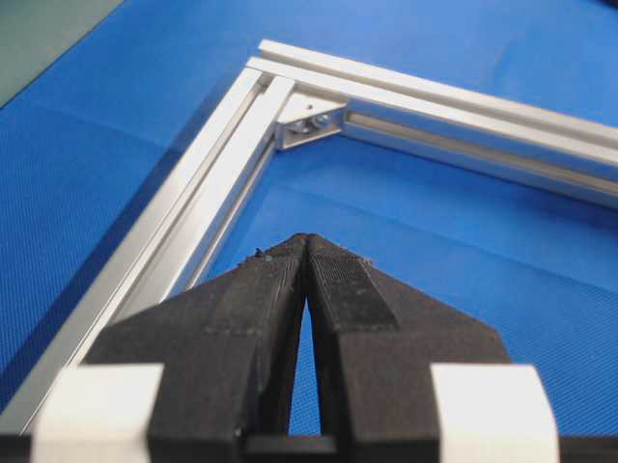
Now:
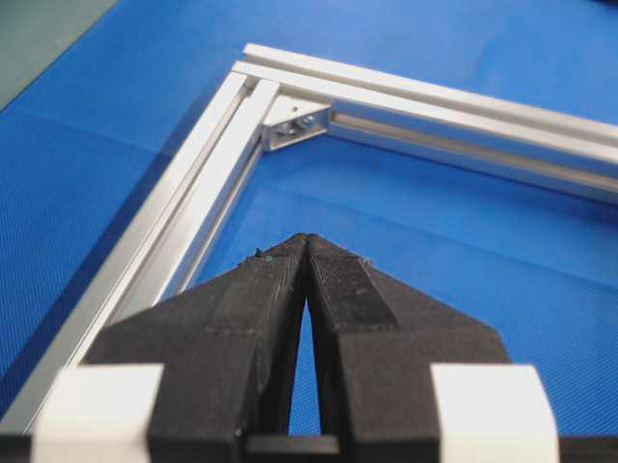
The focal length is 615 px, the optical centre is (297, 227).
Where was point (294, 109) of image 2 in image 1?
[309, 107]
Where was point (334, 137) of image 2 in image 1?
[349, 137]
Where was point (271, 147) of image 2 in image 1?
[285, 145]
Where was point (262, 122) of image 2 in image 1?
[275, 119]
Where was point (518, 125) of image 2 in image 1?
[537, 130]
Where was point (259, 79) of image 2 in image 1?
[274, 76]
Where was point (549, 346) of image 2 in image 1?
[566, 359]
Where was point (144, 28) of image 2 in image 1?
[157, 22]
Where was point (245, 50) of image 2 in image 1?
[260, 46]
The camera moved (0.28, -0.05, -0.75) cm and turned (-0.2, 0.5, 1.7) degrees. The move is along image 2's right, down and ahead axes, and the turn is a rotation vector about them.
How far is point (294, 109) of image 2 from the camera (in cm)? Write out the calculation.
Same point in image 1: (309, 107)
Lens distortion: small
With the camera's turn undone = (309, 107) rotated by (0.2, -0.5, -1.7) degrees = (300, 105)
Shift in x = 300 - 294 = 6 px, too small to triangulate
Depth: about 32.4 cm
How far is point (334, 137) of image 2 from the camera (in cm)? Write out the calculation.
Same point in image 1: (349, 137)
Lens distortion: small
With the camera's turn undone = (349, 137) rotated by (0.2, -0.5, -1.7) degrees = (341, 133)
Shift in x = 341 - 334 = 7 px, too small to triangulate
Depth: about 33.8 cm
